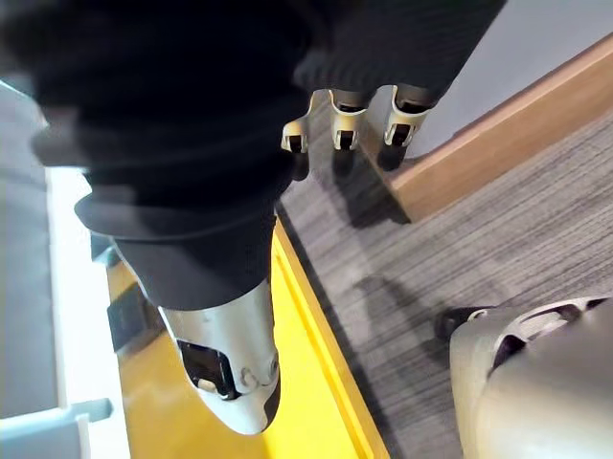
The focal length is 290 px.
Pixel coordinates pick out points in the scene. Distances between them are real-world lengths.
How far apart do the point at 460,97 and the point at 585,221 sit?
0.341 m

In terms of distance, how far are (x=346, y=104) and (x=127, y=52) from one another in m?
0.121

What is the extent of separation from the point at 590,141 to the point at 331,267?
0.511 m

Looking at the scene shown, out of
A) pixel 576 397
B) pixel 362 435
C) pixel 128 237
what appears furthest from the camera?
pixel 362 435

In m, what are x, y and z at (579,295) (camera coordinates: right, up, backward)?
(0.443, -0.089, -0.457)

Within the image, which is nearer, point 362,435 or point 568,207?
point 362,435

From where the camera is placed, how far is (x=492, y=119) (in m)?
0.394

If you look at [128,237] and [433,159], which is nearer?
[128,237]

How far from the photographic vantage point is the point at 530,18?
26.5 cm

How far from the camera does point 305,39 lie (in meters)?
0.051

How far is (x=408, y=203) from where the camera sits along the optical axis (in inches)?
19.82

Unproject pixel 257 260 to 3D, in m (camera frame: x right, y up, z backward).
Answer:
(-0.009, -0.005, -0.063)

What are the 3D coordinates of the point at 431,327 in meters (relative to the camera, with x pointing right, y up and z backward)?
(0.251, -0.166, -0.552)

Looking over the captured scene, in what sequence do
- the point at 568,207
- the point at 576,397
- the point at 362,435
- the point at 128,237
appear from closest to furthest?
1. the point at 128,237
2. the point at 576,397
3. the point at 362,435
4. the point at 568,207

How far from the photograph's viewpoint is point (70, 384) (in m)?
0.826

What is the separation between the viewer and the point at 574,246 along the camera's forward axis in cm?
47.4

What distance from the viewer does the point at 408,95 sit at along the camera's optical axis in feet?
0.381

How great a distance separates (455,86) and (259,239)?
0.346 meters

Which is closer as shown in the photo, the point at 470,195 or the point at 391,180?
the point at 391,180

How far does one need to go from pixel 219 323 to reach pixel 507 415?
0.180 metres

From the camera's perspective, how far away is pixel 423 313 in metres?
0.563

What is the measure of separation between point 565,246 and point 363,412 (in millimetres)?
422

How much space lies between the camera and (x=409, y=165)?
0.436m
